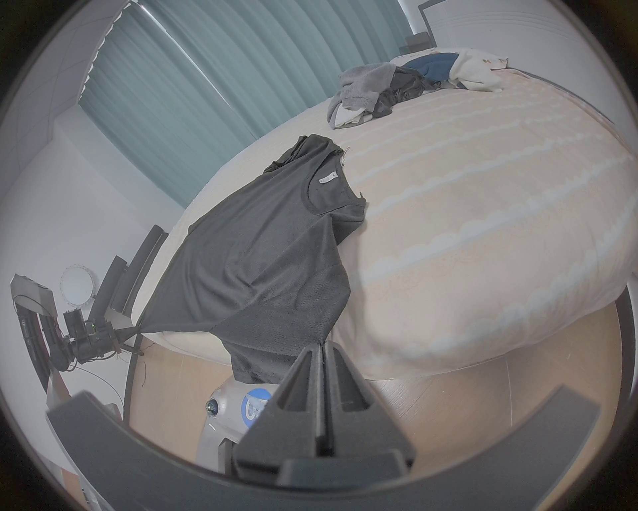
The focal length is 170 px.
The depth at the point at (397, 347) is 119 millimetres.
Along the camera's viewing axis, the point at (291, 237) is 226 millimetres out.
The z-distance from the camera to the point at (179, 225) is 860 millimetres.
The vector from the point at (226, 254) to the point at (358, 198) has a length of 240 millimetres.
Relative to the camera, the point at (299, 229) sits at a depth of 231 millimetres.
Seen from the camera, the point at (226, 254) lies at a depth of 288 millimetres.
The camera sees the point at (371, 242) at a depth of 168 millimetres.
The 3D distance between the point at (299, 229) and the point at (291, 237) comes to 15 millimetres.
